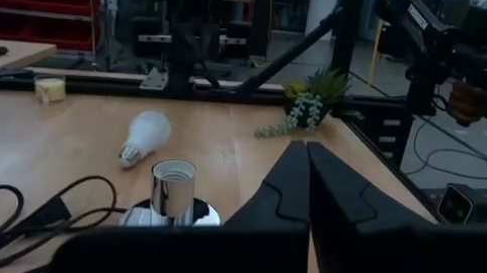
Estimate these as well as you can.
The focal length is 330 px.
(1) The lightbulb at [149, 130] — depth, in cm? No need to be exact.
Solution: 46
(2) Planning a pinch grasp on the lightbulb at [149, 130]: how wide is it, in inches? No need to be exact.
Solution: 2
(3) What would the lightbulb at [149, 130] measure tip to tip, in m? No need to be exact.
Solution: 0.07
